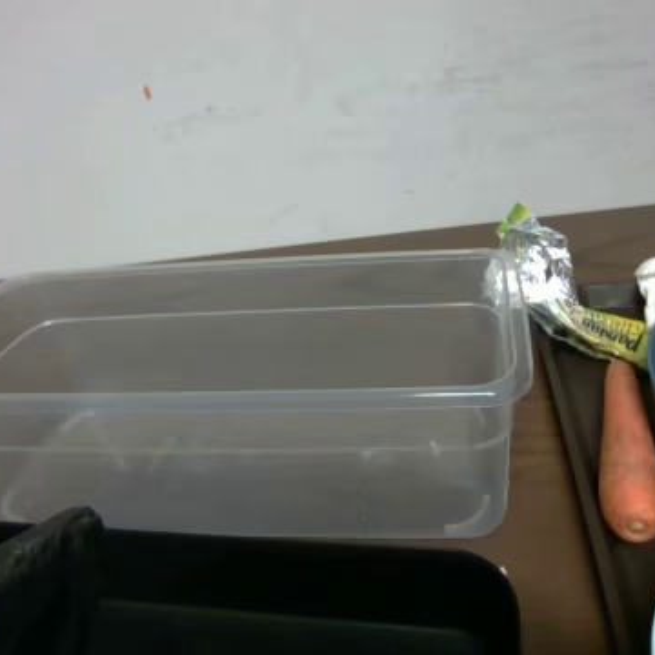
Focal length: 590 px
### With the gripper fingers opening to 5 centimetres, is the carrot narrow enough to fit between them? Return JSON.
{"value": true}

### Horizontal centring check: should the carrot move left or right, with the camera held still? Return JSON.
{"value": "left"}

